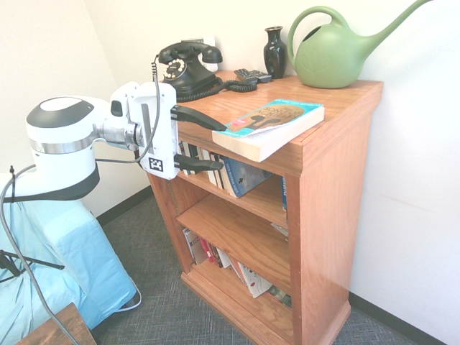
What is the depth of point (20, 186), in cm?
47.8
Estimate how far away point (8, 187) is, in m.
0.47
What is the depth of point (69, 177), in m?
0.49
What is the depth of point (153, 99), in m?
0.48
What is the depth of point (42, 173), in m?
0.49
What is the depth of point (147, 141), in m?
0.55
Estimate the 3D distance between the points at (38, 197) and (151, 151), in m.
0.21
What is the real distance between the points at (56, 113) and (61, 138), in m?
0.04
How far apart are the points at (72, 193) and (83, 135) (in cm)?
11.0
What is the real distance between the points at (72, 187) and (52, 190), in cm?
3.3
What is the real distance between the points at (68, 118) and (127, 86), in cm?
11.1
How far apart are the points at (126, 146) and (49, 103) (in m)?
0.14
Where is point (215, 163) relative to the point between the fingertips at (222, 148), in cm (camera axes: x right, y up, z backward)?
-1.3, -2.7, -2.8
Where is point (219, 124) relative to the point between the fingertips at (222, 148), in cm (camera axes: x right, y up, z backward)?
-0.4, 3.9, 3.0
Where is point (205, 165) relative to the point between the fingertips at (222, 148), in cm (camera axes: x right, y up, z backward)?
-3.4, -3.2, -2.5
